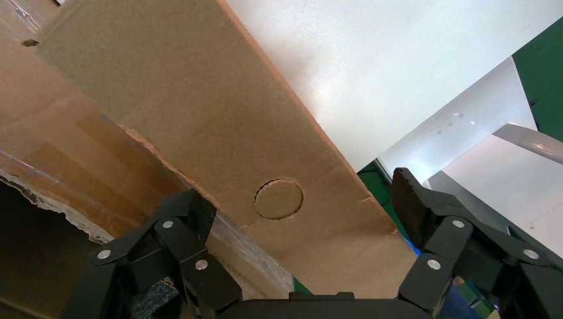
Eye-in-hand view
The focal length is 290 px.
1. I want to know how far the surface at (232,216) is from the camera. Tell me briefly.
I'd estimate 0.114m.
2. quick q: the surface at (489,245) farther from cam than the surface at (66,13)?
yes
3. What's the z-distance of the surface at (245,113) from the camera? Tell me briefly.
Somewhere near 0.096m.
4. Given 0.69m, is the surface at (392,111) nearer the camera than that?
yes
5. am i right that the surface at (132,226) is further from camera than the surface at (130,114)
yes
